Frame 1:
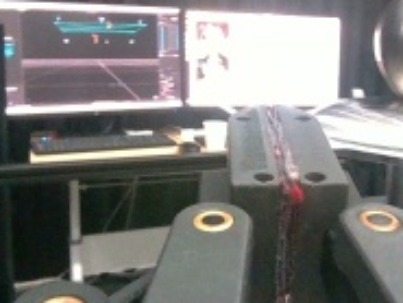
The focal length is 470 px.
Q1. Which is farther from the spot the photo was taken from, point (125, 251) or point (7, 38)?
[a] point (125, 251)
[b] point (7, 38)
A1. [a]

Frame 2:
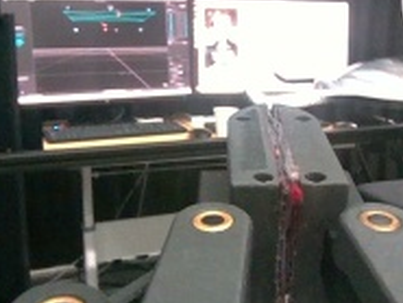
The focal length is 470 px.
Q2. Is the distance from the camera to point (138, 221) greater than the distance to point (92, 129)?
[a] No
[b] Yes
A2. [b]

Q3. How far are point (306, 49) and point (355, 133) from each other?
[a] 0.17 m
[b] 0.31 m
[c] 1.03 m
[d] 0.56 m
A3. [d]

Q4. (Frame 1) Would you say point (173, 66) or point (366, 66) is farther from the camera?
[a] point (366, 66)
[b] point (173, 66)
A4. [a]

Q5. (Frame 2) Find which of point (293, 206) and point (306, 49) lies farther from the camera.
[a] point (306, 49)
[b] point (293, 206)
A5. [a]

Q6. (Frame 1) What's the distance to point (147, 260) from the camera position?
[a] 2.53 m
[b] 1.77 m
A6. [b]

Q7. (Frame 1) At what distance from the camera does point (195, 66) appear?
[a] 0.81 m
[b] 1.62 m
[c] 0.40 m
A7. [b]

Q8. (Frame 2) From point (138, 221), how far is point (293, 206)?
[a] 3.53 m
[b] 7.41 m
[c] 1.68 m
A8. [c]

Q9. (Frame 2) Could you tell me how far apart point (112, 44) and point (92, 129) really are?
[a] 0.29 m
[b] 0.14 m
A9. [a]

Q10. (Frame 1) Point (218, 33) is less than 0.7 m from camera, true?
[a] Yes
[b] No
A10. [b]

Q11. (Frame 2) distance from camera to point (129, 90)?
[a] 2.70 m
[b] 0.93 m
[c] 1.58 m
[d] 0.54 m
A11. [c]

